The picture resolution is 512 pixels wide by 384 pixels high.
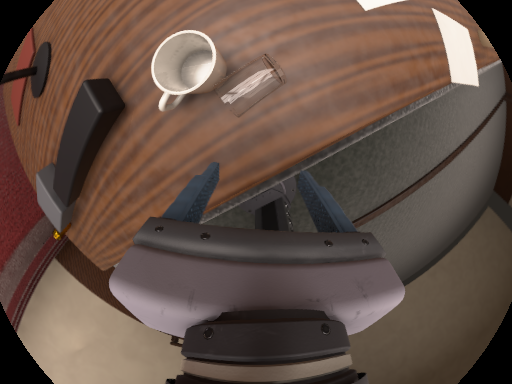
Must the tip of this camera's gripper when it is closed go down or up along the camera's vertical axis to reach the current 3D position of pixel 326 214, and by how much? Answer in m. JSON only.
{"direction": "down", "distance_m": 0.039}

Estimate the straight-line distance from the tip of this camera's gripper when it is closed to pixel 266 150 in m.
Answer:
0.118

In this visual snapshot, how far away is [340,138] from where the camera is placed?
0.979 ft

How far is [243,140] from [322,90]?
174mm

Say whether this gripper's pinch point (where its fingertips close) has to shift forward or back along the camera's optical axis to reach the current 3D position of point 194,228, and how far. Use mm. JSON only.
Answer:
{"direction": "back", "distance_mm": 132}

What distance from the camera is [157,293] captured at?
0.042 m

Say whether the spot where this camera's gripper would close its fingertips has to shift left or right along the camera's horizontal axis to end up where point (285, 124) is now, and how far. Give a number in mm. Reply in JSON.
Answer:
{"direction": "right", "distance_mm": 49}

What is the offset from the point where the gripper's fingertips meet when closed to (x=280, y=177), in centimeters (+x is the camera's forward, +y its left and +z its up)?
(22.1, -5.9, 1.6)

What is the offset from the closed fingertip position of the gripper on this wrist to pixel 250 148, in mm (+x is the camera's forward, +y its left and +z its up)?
(100, 15, 60)

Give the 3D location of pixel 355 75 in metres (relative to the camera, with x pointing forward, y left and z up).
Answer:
(0.222, -0.187, 0.219)

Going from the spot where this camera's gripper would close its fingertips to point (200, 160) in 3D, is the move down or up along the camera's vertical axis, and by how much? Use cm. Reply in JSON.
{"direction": "up", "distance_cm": 4.2}

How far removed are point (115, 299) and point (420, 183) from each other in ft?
11.726

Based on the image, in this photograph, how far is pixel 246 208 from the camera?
1.296 metres

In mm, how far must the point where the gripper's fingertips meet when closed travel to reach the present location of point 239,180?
141

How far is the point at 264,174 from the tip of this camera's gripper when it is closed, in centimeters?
13.1

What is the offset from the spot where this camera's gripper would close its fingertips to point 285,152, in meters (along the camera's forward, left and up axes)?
(0.103, -0.052, 0.054)

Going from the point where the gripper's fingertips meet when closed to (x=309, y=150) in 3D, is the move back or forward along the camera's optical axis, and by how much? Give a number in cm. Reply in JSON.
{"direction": "forward", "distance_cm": 10.2}

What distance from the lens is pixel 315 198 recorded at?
149 millimetres

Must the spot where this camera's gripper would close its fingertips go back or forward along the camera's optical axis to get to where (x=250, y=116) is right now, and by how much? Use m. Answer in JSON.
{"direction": "forward", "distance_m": 0.068}

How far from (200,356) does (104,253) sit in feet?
3.036
